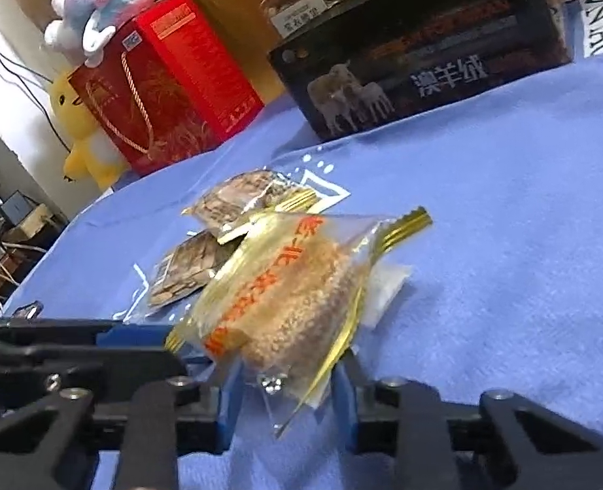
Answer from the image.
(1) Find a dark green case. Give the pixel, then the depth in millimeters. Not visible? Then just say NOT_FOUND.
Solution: NOT_FOUND
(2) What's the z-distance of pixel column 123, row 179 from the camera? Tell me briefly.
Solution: The depth is 708 millimeters.
